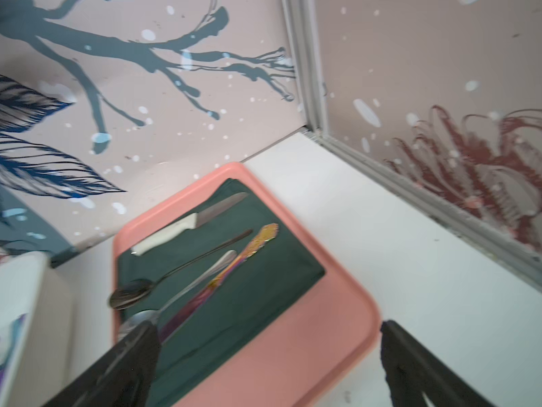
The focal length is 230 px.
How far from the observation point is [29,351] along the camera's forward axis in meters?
0.229

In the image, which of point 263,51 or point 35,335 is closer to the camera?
point 35,335

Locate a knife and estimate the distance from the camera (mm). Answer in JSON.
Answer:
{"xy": [185, 225], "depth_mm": 382}

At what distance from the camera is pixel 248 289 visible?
27.8 cm

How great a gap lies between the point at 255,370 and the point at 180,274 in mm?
162

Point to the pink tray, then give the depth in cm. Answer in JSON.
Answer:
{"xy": [309, 338], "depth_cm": 23.4}

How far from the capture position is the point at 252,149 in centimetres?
55.6

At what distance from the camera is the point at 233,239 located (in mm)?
340

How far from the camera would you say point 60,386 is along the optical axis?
25.6cm

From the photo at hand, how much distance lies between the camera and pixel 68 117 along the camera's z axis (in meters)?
0.375

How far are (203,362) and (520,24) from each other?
1.396ft

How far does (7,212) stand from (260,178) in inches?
17.75

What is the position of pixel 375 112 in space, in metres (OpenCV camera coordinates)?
(0.187, -0.153, 0.413)

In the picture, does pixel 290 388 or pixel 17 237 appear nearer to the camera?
pixel 290 388

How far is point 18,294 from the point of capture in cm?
35.3

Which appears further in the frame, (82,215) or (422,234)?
(82,215)

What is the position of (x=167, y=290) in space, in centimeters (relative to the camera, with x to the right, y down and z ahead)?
(-14.2, 11.1, 31.1)

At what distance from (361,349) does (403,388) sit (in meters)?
0.152

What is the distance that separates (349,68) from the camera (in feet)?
1.361
